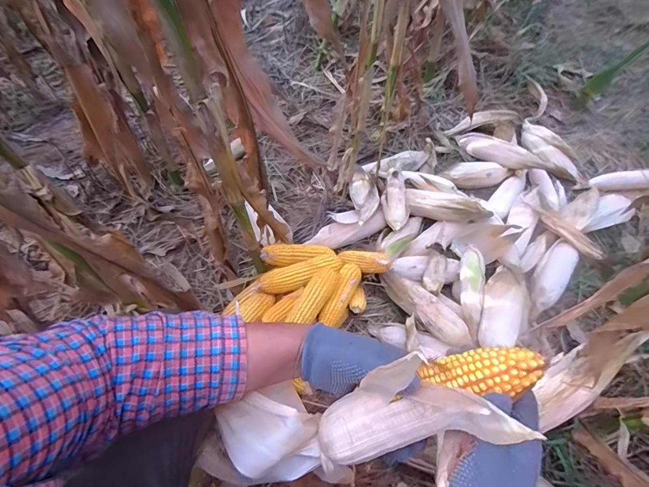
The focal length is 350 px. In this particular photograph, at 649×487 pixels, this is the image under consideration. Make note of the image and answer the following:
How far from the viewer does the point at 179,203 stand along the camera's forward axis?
1082 mm

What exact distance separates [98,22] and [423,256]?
822mm

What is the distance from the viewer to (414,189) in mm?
978

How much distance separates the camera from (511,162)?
1.059 m

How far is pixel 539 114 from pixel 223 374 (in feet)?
4.454

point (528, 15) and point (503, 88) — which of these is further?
point (528, 15)

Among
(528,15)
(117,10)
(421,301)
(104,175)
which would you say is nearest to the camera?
(117,10)

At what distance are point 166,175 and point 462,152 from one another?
98.0 cm

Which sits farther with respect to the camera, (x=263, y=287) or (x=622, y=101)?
(x=622, y=101)

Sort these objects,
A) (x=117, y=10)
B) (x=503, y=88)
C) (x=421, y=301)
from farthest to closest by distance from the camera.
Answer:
(x=503, y=88) > (x=421, y=301) > (x=117, y=10)

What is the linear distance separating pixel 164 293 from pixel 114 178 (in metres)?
0.751

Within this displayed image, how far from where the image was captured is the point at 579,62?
4.614ft

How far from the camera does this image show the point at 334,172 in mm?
1071

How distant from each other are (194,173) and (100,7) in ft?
1.039

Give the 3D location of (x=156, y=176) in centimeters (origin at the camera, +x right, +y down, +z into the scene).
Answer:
(-53.4, -21.3, 110.4)

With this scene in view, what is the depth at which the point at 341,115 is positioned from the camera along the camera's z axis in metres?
1.052

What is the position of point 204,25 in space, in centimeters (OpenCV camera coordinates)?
(-14.4, -26.1, 41.7)

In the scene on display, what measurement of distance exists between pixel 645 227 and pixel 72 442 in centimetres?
132.6

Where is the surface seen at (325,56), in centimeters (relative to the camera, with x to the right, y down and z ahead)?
(0.3, -76.6, 142.2)

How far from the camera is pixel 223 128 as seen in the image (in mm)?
502

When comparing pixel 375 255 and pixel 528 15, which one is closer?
pixel 375 255

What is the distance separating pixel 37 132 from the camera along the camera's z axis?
1278mm

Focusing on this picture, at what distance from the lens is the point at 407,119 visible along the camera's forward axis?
3.856 ft
